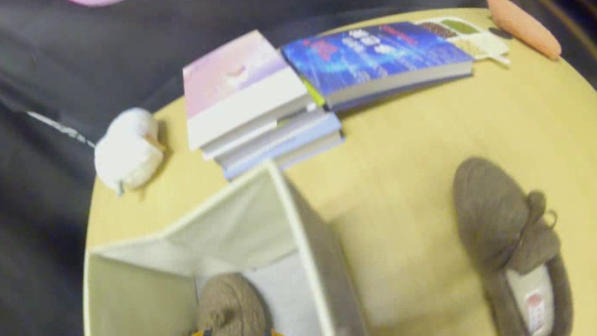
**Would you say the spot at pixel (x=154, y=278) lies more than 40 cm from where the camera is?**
No

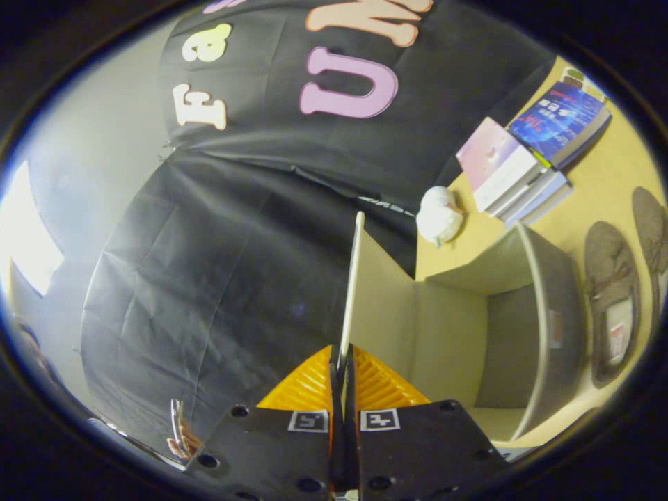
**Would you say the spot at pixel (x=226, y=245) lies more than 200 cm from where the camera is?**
No

